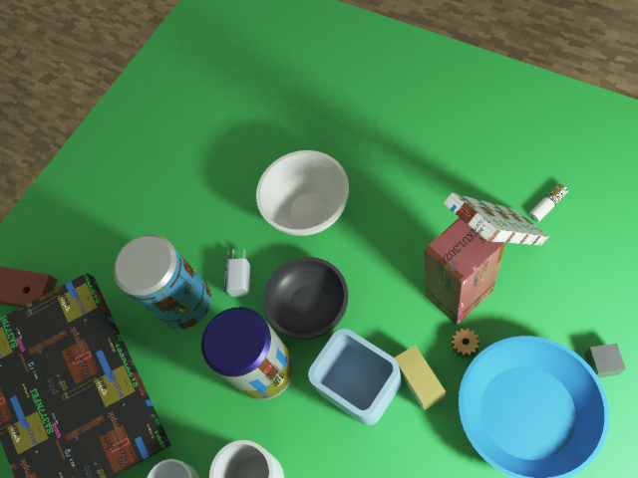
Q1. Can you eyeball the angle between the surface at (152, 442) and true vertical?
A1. 77 degrees

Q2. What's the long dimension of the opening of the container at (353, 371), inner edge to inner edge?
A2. 65 mm

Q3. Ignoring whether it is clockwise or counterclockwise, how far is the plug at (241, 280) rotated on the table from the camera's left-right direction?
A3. 88 degrees

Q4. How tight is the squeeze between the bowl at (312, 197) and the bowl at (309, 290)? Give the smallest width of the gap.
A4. 24 mm

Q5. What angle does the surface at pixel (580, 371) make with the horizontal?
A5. 64 degrees

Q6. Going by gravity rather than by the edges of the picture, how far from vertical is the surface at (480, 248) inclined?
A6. 90 degrees

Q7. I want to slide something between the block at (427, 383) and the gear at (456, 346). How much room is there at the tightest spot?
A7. 34 mm

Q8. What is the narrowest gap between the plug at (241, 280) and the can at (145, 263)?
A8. 22 mm

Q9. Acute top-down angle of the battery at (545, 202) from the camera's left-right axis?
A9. 43 degrees

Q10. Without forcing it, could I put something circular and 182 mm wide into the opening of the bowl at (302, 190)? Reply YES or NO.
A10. NO

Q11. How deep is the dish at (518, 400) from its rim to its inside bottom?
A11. 32 mm

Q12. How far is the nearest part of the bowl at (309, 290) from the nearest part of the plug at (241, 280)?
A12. 23 mm

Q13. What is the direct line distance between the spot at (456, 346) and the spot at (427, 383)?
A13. 55 mm

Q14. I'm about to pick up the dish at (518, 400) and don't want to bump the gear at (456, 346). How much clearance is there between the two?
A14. 15 mm

